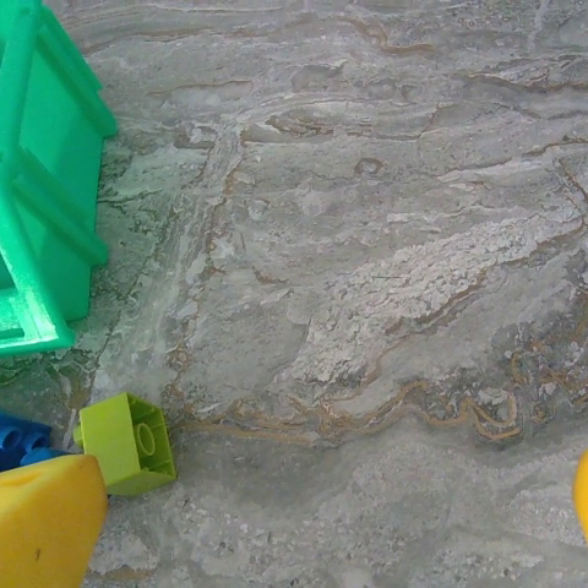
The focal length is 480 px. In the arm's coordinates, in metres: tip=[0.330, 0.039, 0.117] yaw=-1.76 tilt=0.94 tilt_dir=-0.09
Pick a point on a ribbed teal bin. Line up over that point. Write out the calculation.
Ribbed teal bin: pixel (15, 184)
Where the gripper would land: (377, 510)
Offset right in the picture ≈ -0.124 m
Offset up in the picture ≈ 0.110 m
Picture right, in the arm's axes = (cos(yaw), sin(yaw)) = (cos(-1.76), sin(-1.76)) = (-0.188, -0.982)
Picture up, in the arm's axes = (-sin(yaw), cos(yaw)) = (0.982, -0.188)
Move = offset right × picture right + offset up × picture up = -0.124 × (-0.188, -0.982) + 0.110 × (0.982, -0.188) = (0.131, 0.101) m
Target = tip + move = (0.330, 0.039) + (0.131, 0.101) = (0.461, 0.140) m
Length of the move = √(0.131² + 0.101²) = 0.165 m
Lined up already (within 0.02 m)? 0.165 ≥ 0.02, so no
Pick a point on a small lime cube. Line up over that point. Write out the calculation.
Small lime cube: pixel (128, 441)
Where the gripper would land: (377, 510)
Offset right in the picture ≈ -0.087 m
Offset up in the picture ≈ 0.023 m
Picture right, in the arm's axes = (cos(yaw), sin(yaw)) = (cos(-1.76), sin(-1.76)) = (-0.188, -0.982)
Picture up, in the arm's axes = (-sin(yaw), cos(yaw)) = (0.982, -0.188)
Move = offset right × picture right + offset up × picture up = -0.087 × (-0.188, -0.982) + 0.023 × (0.982, -0.188) = (0.039, 0.081) m
Target = tip + move = (0.330, 0.039) + (0.039, 0.081) = (0.369, 0.120) m
Length of the move = √(0.039² + 0.081²) = 0.090 m
Lined up already (within 0.02 m)? 0.090 ≥ 0.02, so no
